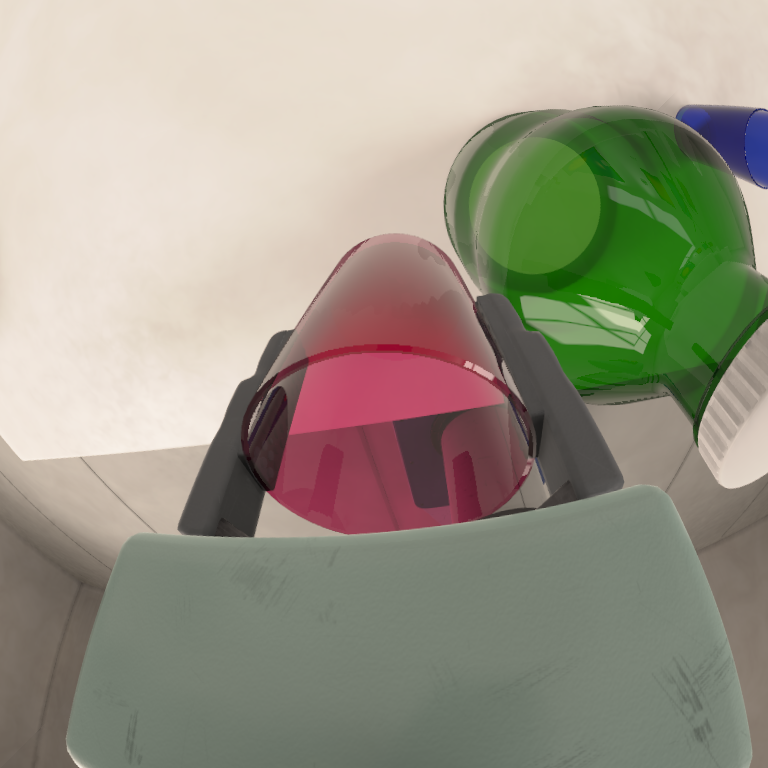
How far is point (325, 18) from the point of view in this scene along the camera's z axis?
169 mm

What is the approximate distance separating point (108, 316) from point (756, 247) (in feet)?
2.56

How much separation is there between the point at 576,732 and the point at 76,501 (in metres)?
2.37

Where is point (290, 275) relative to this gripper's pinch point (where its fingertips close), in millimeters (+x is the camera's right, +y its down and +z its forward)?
(-86, -75, 176)

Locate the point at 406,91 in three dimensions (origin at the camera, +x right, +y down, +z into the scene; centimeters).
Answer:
(1.7, -22.0, 21.1)

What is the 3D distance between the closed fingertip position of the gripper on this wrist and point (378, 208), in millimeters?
184

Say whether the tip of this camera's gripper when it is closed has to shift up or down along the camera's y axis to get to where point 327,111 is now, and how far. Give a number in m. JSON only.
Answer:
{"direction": "up", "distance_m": 0.186}

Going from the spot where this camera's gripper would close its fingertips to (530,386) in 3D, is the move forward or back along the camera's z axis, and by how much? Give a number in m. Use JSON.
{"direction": "back", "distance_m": 0.054}

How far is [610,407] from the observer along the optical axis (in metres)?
0.98

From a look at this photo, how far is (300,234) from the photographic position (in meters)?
0.28

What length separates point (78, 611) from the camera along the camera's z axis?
8.391 feet

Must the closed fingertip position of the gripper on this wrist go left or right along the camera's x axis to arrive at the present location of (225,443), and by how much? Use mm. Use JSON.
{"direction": "left", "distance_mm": 41}

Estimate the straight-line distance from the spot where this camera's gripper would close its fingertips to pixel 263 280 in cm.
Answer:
22.2

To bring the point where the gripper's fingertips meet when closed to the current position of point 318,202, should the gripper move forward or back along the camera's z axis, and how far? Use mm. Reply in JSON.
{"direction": "forward", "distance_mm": 135}

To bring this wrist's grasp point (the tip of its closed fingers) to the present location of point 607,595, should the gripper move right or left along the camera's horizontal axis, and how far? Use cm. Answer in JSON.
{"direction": "right", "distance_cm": 2.2}

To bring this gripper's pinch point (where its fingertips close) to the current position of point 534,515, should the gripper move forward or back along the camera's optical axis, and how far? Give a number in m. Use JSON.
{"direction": "back", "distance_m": 0.093}

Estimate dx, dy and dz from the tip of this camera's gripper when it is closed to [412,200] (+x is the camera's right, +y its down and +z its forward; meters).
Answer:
(0.022, -0.126, 0.135)

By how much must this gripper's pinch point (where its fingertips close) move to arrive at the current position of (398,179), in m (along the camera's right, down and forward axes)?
(0.010, -0.140, 0.124)

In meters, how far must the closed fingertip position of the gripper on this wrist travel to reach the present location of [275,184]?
0.21

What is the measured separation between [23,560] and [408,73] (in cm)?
490.2
